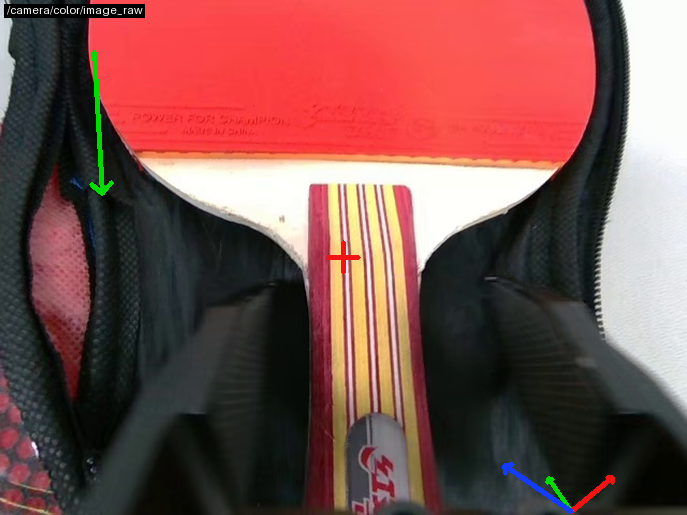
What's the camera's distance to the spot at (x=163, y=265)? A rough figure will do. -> The depth is 112 millimetres.
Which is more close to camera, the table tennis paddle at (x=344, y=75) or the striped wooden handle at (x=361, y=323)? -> The striped wooden handle, by the look of it.
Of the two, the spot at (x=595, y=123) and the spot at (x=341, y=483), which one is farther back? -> It's the spot at (x=595, y=123).
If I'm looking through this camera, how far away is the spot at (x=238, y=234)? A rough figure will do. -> Close to 115 millimetres.
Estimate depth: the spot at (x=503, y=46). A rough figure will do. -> The spot at (x=503, y=46) sits about 125 millimetres away.
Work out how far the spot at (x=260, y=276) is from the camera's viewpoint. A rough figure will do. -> Maybe 112 millimetres.
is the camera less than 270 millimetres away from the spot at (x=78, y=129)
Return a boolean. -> True
